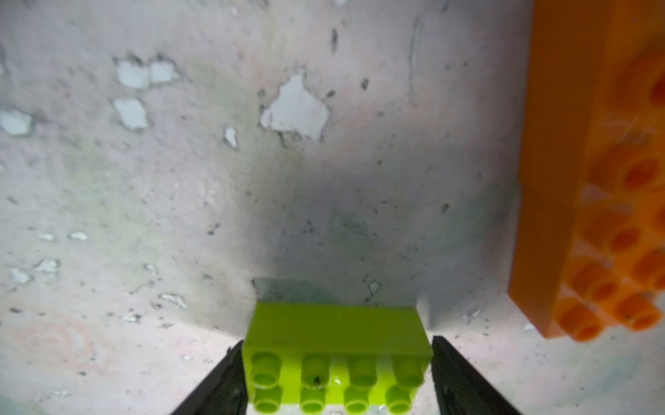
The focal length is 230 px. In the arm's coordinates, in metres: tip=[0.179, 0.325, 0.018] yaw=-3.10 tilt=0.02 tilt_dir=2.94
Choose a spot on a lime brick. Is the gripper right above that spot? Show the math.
Lime brick: pixel (337, 362)
Going straight down, the gripper lands at: (337, 347)
Error right in the image ~ -0.001 m
Error up in the image ~ 0.012 m, ignoring height (the point only appears below the landing spot because of the viewpoint)
Image right, in the arm's axes = (cos(yaw), sin(yaw)) = (cos(-3.10), sin(-3.10)) = (-0.999, -0.042)
Image up, in the arm's axes = (-sin(yaw), cos(yaw)) = (0.042, -0.999)
Move = error right * image right + error up * image up = -0.001 * (-0.999, -0.042) + 0.012 * (0.042, -0.999) = (0.002, -0.012) m
Target = tip + move = (0.179, 0.325) + (0.002, -0.012) = (0.181, 0.313) m
Length of the move = sqrt(0.002**2 + (-0.012)**2) = 0.012 m
Lined up (within 0.02 m)? 0.012 < 0.02, so yes
